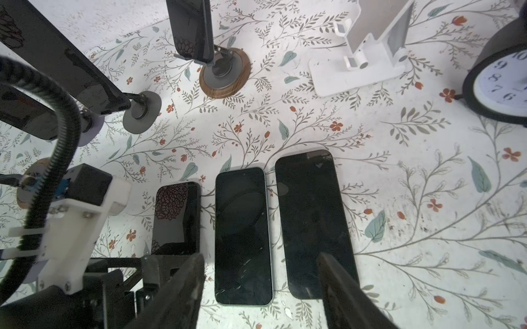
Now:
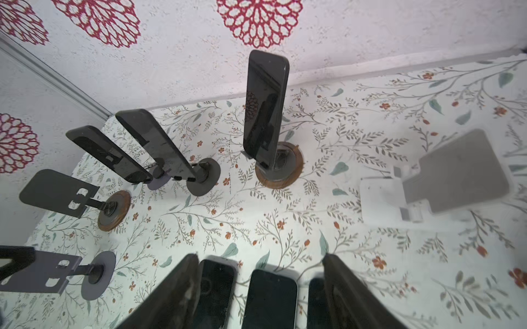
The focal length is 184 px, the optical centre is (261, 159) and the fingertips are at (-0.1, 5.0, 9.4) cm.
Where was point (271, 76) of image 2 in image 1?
out of view
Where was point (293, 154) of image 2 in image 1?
[237, 56]
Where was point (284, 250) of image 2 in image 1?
[246, 149]
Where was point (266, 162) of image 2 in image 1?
[205, 53]
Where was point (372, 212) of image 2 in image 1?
[323, 83]
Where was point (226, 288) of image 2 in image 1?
[192, 204]
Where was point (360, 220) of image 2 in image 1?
[314, 96]
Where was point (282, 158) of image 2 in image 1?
[226, 62]
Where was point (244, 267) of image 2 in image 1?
[207, 180]
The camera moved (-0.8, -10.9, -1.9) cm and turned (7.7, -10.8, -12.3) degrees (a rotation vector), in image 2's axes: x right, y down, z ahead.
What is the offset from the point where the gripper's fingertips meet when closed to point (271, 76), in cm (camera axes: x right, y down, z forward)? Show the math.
Same point in image 1: out of view, so can't triangulate
Depth: about 22.7 cm
Right of the camera: about 1.2 cm
Down from the camera: about -9.7 cm
From the fingertips = (right, down, depth) - fingertips = (1.2, -9.7, 22.7) - (-0.1, 5.0, 9.4) = (1.3, -14.7, 13.3) cm
Between the fingers? no
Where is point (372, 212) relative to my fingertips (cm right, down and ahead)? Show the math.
Same point in image 1: (323, 83)
Lens distortion: small, but non-square pixels can throw off triangulation
Depth: about 25.8 cm
Right of the camera: about 15.5 cm
Down from the camera: about 6.9 cm
From the fingertips = (right, down, depth) - fingertips = (15.5, 6.9, 25.8) - (-0.1, 5.0, 9.4) = (15.6, 1.9, 16.4) cm
Between the fingers? no
